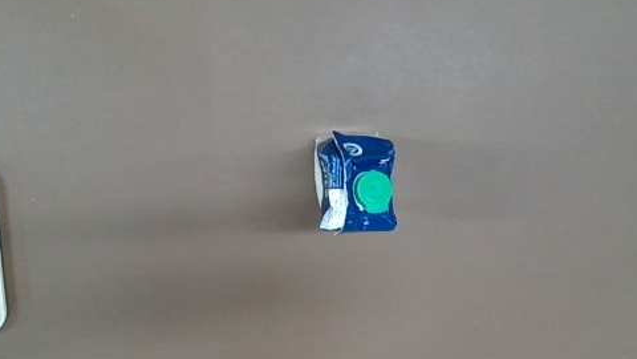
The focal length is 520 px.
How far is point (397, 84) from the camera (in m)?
0.596
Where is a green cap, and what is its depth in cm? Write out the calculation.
Location: (373, 188)
Edges: (372, 170), (372, 213)
Apparent span = 213 - 170 = 43 px
Physical span: about 3.5 cm
Distance from the camera = focal length * physical span / apparent span = 520 * 3.5 / 43 = 42.3 cm
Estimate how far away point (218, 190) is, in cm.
61.8
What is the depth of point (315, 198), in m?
0.620
